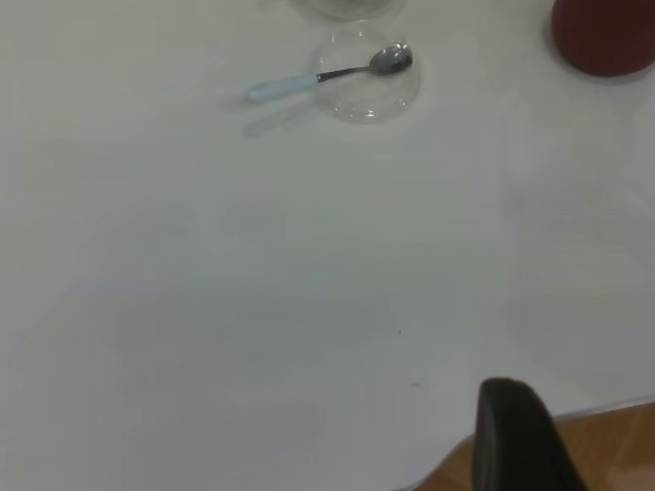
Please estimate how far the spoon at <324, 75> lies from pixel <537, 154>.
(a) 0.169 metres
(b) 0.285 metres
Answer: a
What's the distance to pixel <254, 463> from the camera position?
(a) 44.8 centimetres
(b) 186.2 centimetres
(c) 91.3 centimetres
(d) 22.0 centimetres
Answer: a
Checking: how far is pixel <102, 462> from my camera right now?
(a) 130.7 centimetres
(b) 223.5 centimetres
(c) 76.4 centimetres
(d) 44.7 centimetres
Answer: d
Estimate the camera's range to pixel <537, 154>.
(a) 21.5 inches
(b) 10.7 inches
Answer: a
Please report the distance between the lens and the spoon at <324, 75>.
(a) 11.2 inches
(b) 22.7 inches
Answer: b
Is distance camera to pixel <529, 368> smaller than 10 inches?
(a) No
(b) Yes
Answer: a
